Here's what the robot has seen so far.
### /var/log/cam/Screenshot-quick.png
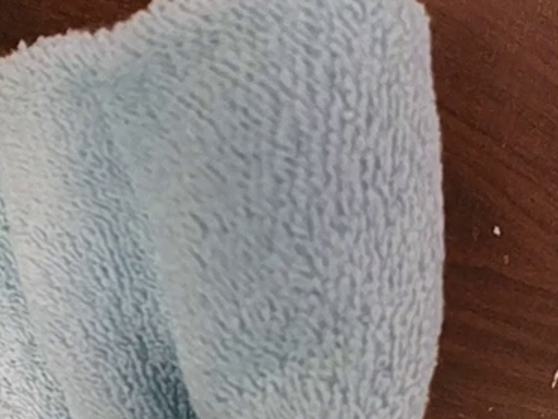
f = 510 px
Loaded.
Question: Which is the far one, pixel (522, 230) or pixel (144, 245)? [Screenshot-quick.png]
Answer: pixel (522, 230)

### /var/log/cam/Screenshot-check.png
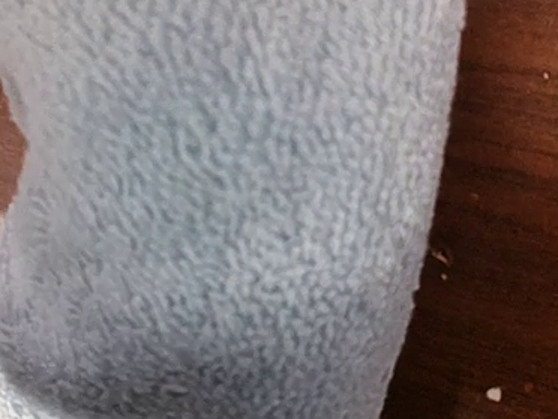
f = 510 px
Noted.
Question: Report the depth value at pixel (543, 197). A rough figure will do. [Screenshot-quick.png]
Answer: ~13 cm

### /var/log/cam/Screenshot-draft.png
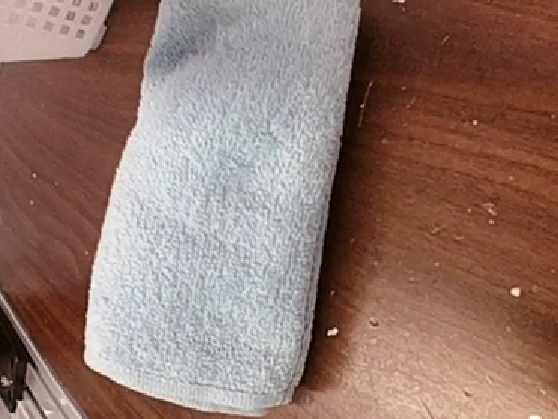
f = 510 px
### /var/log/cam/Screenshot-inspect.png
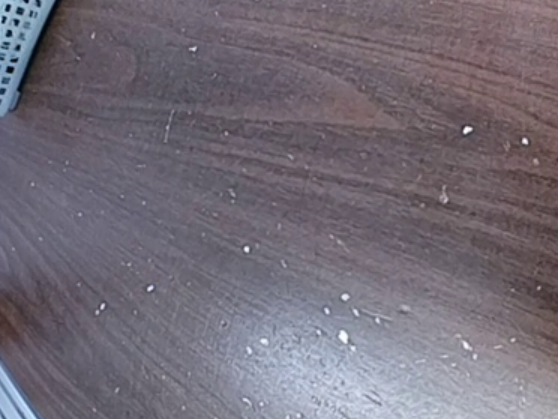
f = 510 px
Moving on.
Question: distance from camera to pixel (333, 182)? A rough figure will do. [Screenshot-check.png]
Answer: ~6 cm

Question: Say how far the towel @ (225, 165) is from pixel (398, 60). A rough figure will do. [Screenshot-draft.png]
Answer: ~8 cm

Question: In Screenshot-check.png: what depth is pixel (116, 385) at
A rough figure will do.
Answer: ~8 cm

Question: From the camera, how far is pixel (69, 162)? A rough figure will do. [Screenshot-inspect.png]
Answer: ~34 cm

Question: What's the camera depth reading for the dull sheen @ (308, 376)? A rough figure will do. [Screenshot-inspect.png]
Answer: ~20 cm

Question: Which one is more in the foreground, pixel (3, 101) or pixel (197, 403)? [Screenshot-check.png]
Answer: pixel (197, 403)

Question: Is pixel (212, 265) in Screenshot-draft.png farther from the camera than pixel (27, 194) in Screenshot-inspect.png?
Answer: nope

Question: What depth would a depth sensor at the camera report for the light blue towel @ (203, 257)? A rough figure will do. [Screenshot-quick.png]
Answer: ~7 cm

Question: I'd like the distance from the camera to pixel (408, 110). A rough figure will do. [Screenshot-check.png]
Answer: ~6 cm

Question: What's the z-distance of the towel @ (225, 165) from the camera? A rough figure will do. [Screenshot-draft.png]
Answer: ~17 cm

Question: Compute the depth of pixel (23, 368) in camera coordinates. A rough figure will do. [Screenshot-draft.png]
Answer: ~38 cm

